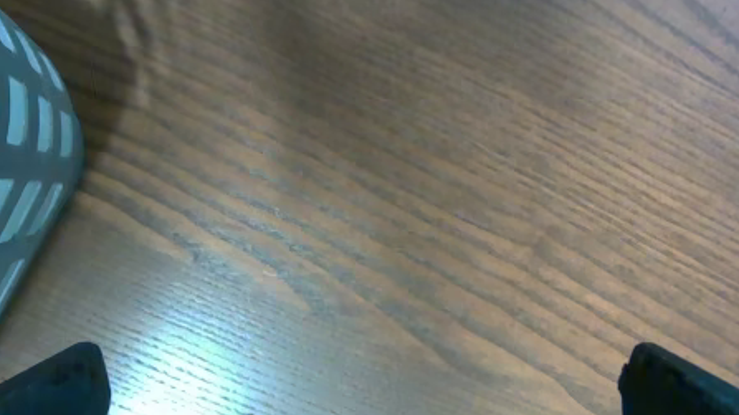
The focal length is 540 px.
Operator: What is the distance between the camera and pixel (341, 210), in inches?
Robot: about 10.2 in
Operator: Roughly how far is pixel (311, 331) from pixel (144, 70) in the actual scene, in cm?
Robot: about 14.6 cm
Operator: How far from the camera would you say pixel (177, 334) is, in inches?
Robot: about 9.8 in
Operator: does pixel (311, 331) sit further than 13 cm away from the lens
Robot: yes
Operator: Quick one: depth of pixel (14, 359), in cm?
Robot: about 23.9 cm
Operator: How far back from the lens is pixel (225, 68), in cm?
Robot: about 25.2 cm
